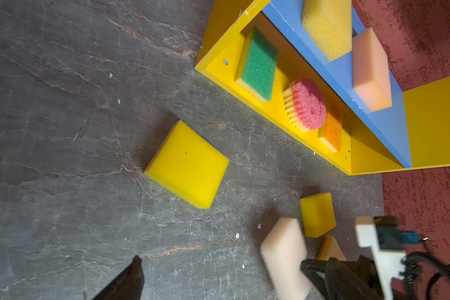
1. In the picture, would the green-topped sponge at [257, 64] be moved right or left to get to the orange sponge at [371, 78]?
right
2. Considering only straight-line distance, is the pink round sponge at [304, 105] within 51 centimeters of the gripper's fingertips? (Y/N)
Y
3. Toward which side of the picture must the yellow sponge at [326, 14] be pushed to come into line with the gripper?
left
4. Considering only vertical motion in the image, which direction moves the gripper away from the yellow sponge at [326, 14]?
down
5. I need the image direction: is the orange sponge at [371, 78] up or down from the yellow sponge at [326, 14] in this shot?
down
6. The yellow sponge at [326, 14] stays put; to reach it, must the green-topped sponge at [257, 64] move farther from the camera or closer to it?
closer
